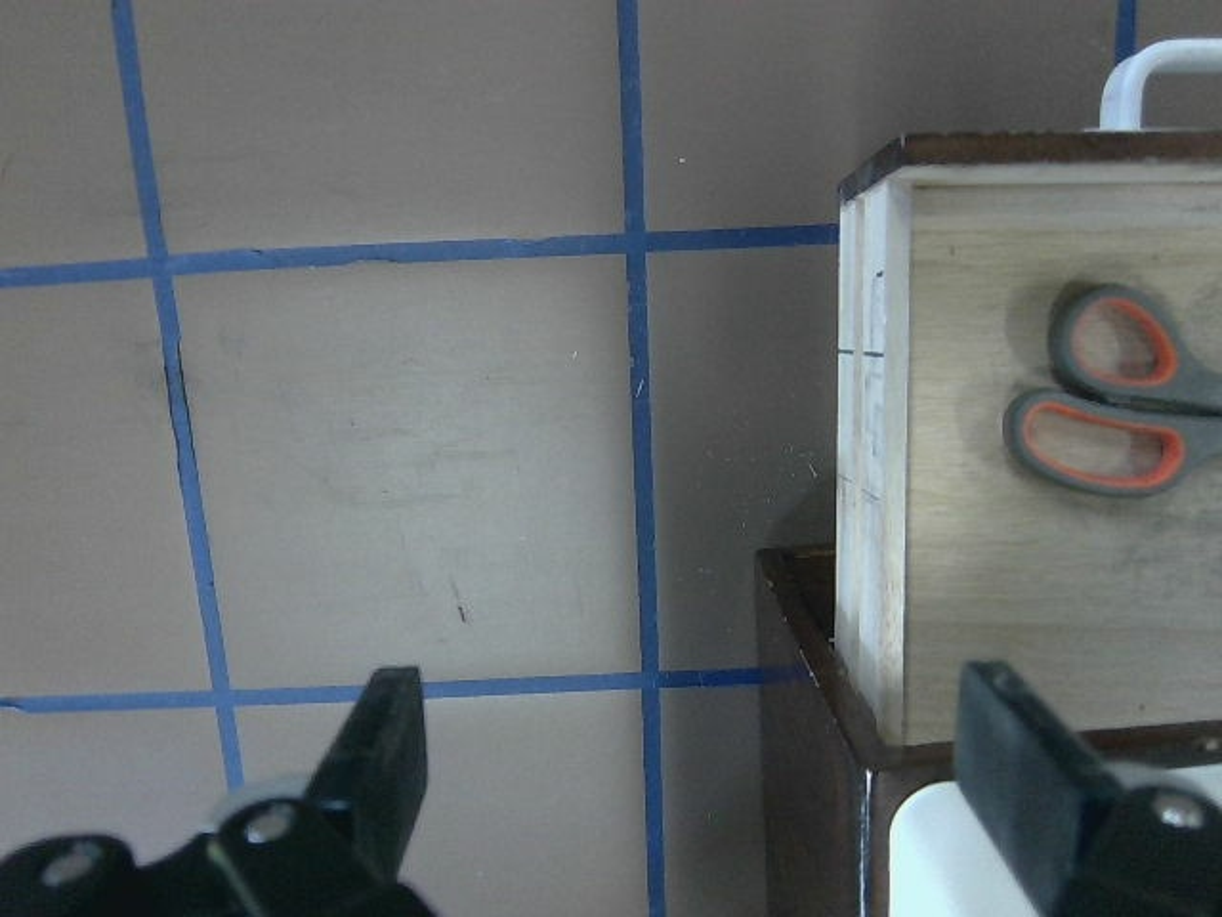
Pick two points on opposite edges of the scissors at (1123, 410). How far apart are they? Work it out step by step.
True size ≈ 7.3 cm
Endpoints: (1086, 491), (1167, 316)
Apparent size = sqrt((1167 - 1086)^2 + (491 - 316)^2) = 193 px
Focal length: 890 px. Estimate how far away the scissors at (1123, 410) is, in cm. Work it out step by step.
Depth = focal length * true size / apparent size = 890 * 7.3 / 193 = 33.7 cm
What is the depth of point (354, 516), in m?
0.473
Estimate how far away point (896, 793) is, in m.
0.278
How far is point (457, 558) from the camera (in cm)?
47.8
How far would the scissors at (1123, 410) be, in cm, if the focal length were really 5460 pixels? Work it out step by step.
Depth = focal length * true size / apparent size = 5460 * 7.3 / 193 = 206.5 cm
